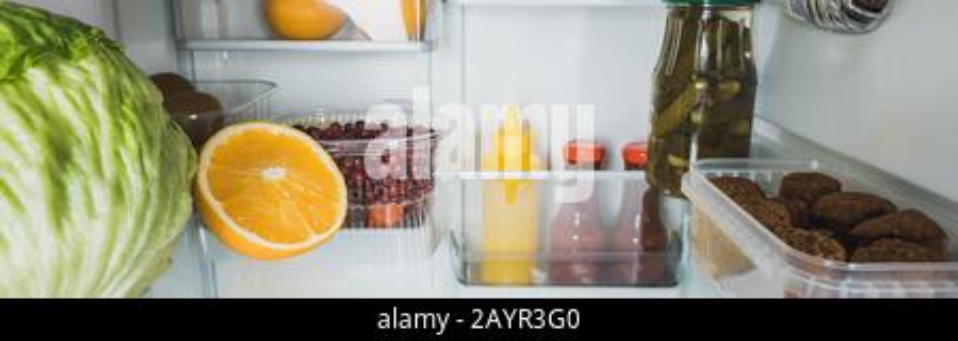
Jaw opening for the yellow sauce bottle at (509, 205)? (Unit: centimeters)
=> roughly 4.3 cm
How wide does the bottle with red cap at (577, 222) measure? (Unit: centimeters)
=> roughly 4.1 cm
The bottle with red cap at (577, 222), the food storage bin at (546, 220): bigger?
=> the food storage bin
Before I go further, how long is the yellow sauce bottle at (509, 205)? (Unit: centimeters)
=> roughly 13.7 cm
Distance of the bottle with red cap at (577, 222) from the lens? (Unit: centimeters)
=> roughly 69.5 cm
